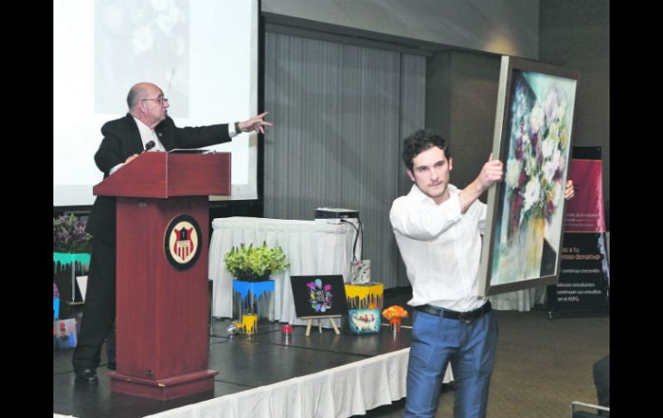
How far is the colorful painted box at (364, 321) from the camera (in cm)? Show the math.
Opposite edges: (348, 321), (381, 321)
Physical size ≈ 21.5 cm
Size in pixels = 381 - 348 = 33 px
Focal length ≈ 870 px
Distance = focal length × physical size / size in pixels = 870 × 21.5 / 33 = 566.8 cm
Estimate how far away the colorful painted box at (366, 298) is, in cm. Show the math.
Opposite edges: (345, 295), (383, 295)
Physical size ≈ 26.0 cm
Size in pixels = 383 - 345 = 38 px
Distance = focal length × physical size / size in pixels = 870 × 26.0 / 38 = 595.3 cm
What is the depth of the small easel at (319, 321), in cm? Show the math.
Opposite edges: (300, 317), (341, 315)
Physical size ≈ 26.7 cm
Size in pixels = √((341 - 300)² + (317 - 315)²) = 41 px
Distance = focal length × physical size / size in pixels = 870 × 26.7 / 41 = 566.6 cm
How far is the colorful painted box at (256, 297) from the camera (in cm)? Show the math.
Opposite edges: (232, 301), (273, 301)
Physical size ≈ 28.2 cm
Size in pixels = 273 - 232 = 41 px
Distance = focal length × physical size / size in pixels = 870 × 28.2 / 41 = 598.4 cm
